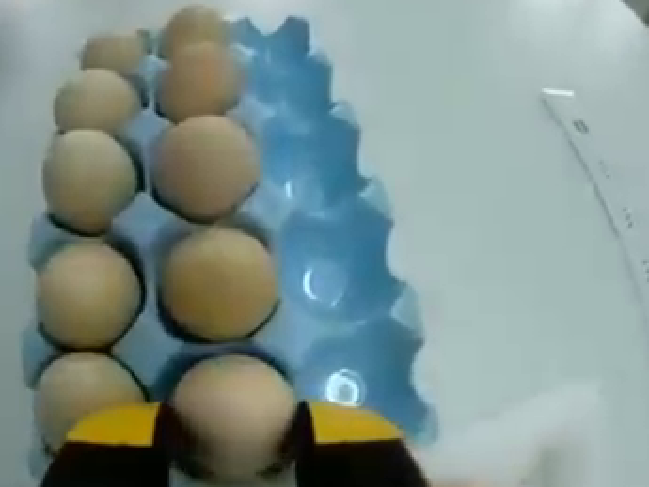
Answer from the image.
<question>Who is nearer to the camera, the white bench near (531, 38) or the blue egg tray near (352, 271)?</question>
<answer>the blue egg tray</answer>
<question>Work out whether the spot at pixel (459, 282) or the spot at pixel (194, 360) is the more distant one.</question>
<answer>the spot at pixel (459, 282)</answer>
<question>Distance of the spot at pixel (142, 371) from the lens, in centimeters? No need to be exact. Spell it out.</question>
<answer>eleven centimetres</answer>
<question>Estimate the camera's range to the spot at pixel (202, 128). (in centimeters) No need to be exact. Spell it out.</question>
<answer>thirteen centimetres</answer>
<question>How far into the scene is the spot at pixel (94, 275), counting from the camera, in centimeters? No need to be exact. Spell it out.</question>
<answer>eleven centimetres</answer>
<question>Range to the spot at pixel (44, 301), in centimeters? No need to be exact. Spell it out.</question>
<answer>ten centimetres</answer>
